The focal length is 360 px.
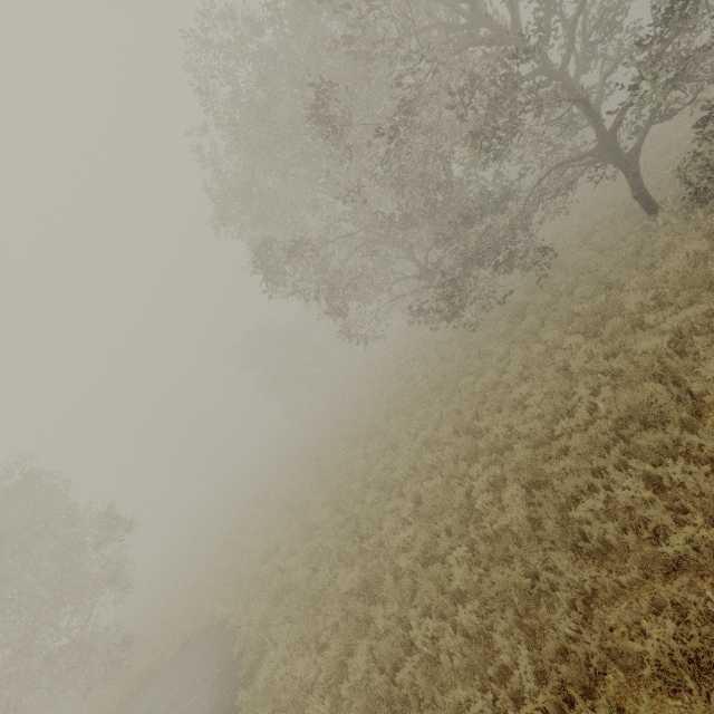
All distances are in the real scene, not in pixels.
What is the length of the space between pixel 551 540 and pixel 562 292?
9.80 metres

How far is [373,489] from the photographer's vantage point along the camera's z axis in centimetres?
1205

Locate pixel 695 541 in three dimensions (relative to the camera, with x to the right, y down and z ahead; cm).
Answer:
(396, 216, 418)

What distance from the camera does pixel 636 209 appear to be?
14703 mm

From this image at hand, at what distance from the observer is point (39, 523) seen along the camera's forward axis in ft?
57.3

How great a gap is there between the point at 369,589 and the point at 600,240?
610 inches

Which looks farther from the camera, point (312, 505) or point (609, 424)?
point (312, 505)

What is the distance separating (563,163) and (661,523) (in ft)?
42.1

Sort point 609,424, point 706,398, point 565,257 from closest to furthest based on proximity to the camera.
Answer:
point 706,398, point 609,424, point 565,257

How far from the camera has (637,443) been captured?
19.7ft

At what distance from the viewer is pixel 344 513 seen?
1214 cm

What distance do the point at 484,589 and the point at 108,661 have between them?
18762mm

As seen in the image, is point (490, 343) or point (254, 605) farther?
point (490, 343)

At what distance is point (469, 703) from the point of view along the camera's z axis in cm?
447

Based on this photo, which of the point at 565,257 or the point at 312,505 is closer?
the point at 312,505

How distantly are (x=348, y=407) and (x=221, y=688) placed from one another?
652 inches

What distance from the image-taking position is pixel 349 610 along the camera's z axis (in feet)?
26.3

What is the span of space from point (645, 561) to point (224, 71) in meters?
18.8

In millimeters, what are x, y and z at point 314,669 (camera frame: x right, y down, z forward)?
(-907, 6605, 7535)

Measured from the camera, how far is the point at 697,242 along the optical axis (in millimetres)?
9586

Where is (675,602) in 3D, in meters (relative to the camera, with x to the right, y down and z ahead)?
(3.80, 2.94, 4.26)

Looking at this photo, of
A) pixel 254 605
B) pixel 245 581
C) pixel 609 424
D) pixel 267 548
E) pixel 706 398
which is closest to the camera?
pixel 706 398
